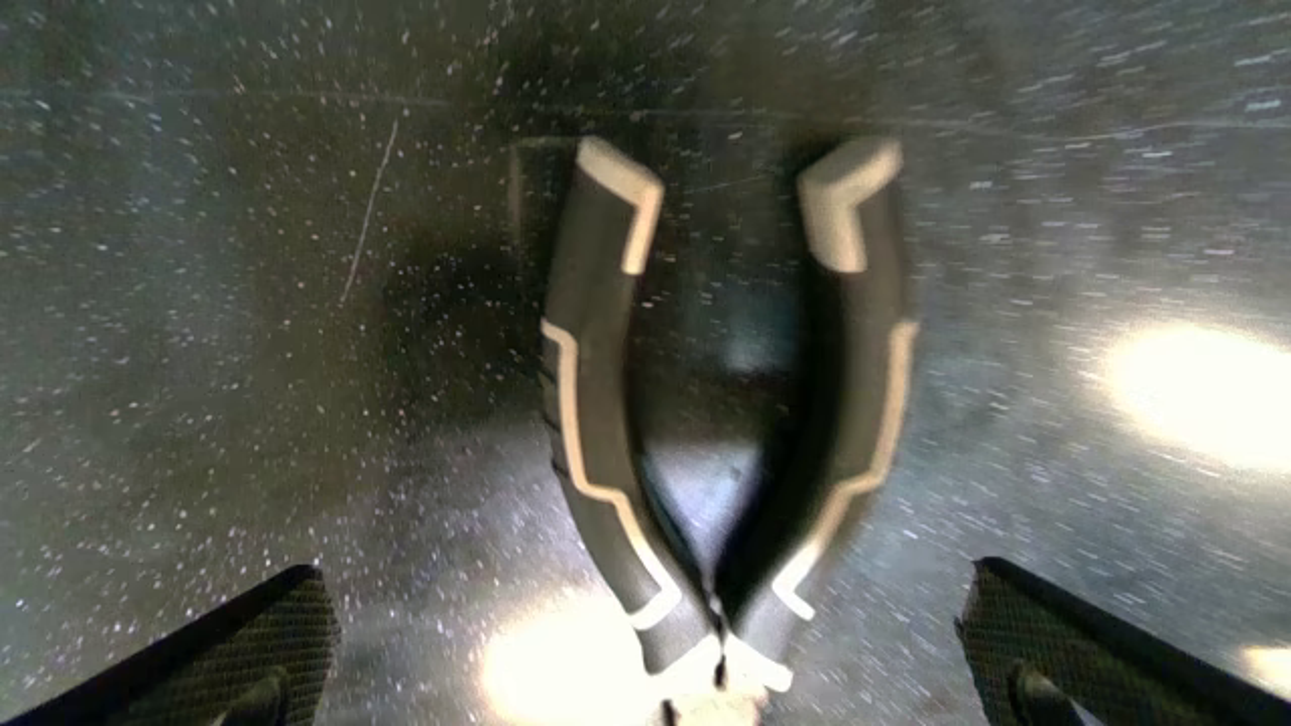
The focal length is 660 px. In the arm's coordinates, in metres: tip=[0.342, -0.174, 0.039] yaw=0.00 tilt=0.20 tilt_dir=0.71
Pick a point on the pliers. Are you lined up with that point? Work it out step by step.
Pliers: at (723, 624)
Where the gripper would land: (628, 561)
Offset right in the image ≈ 0.017 m
Offset up in the image ≈ -0.016 m
Image right, in the arm's axes = (cos(yaw), sin(yaw)) = (cos(0.00), sin(0.00)) = (1.000, 0.000)
Image up, in the arm's axes = (-sin(yaw), cos(yaw)) = (0.000, 1.000)
Move = offset right × image right + offset up × image up = 0.017 × (1.000, 0.000) + (-0.016) × (0.000, 1.000) = (0.017, -0.016) m
New position = tip + move = (0.342, -0.174) + (0.017, -0.016) = (0.359, -0.190) m
Distance to move = √(0.017² + (-0.016)²) = 0.023 m
Lined up (within 0.02 m)? 0.023 ≥ 0.02, so no
